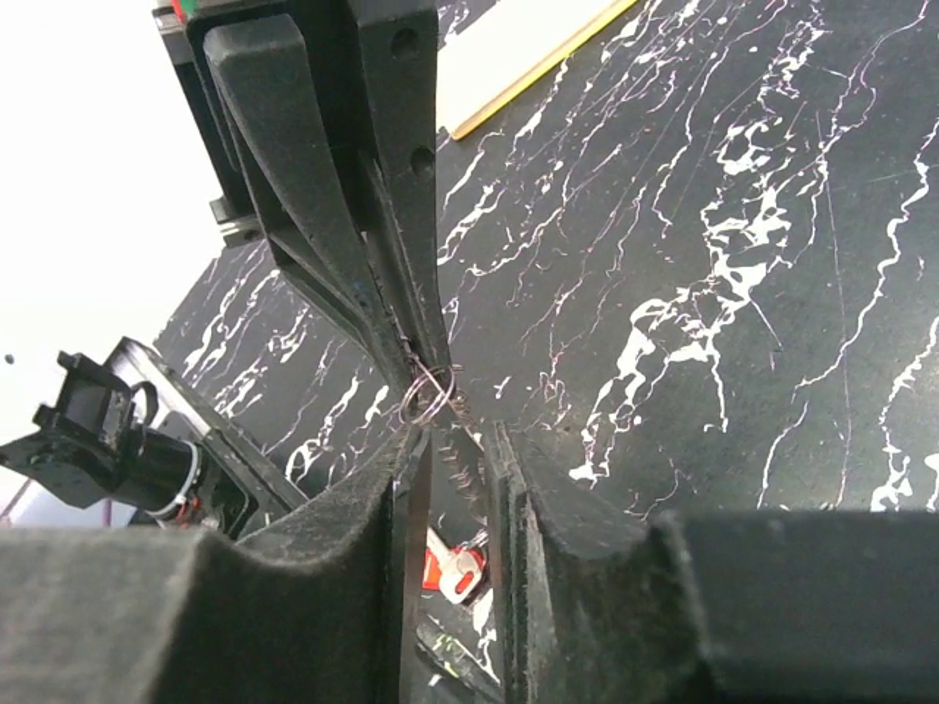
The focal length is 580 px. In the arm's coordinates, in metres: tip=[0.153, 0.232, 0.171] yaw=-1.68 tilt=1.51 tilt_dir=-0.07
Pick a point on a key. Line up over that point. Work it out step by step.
Key: at (461, 572)
Spot straight below the gripper: (646, 565)
Error right in the image ≈ -0.099 m
Error up in the image ≈ 0.012 m
Image right, in the arm's axes = (cos(yaw), sin(yaw)) = (cos(-1.68), sin(-1.68)) = (-0.109, -0.994)
Image up, in the arm's axes = (-sin(yaw), cos(yaw)) = (0.994, -0.109)
Move = error right * image right + error up * image up = -0.099 * (-0.109, -0.994) + 0.012 * (0.994, -0.109) = (0.023, 0.097) m
New position = tip + move = (0.153, 0.232) + (0.023, 0.097) = (0.176, 0.329) m
Distance to move = sqrt(0.023^2 + 0.097^2) = 0.100 m
Lined up before moving (within 0.02 m)? 0.100 >= 0.02, so no
